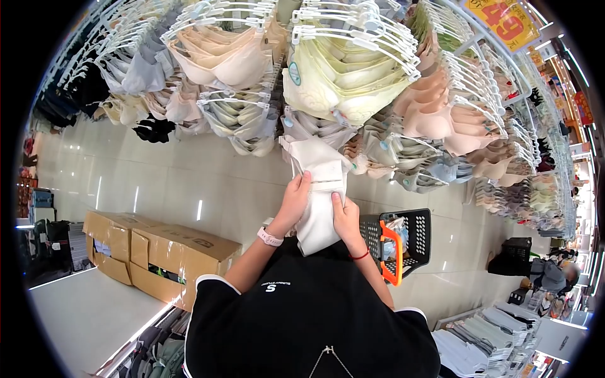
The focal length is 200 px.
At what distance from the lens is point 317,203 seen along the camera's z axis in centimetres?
40.2

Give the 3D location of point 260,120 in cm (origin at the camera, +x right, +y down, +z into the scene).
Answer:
(-19.9, -30.0, 65.2)

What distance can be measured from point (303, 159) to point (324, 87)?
0.162 meters

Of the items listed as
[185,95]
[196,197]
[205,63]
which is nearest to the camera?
[205,63]

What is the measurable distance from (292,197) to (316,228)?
0.083 meters

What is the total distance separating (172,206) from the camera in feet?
4.158

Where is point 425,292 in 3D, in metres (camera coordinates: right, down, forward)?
(1.194, 0.969, 1.688)

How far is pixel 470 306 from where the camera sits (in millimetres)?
1758

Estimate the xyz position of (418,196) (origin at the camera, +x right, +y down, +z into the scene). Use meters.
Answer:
(1.045, -0.057, 1.772)

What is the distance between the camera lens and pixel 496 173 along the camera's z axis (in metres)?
0.552

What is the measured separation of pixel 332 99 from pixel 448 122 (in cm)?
35.8

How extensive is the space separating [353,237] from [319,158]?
196 mm

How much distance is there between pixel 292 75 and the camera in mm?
356

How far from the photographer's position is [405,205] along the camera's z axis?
66.56 inches

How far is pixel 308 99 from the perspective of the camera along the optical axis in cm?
38.5

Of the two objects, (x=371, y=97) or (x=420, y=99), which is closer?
(x=371, y=97)

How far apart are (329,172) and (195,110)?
783 millimetres

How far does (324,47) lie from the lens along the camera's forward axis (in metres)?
0.370

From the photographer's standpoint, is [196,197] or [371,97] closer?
[371,97]

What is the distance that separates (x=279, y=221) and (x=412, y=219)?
46.48 inches

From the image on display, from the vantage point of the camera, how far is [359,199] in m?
1.620

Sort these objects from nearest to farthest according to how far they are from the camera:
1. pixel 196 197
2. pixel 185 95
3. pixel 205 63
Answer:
pixel 205 63 → pixel 185 95 → pixel 196 197

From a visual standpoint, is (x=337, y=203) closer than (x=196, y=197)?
Yes
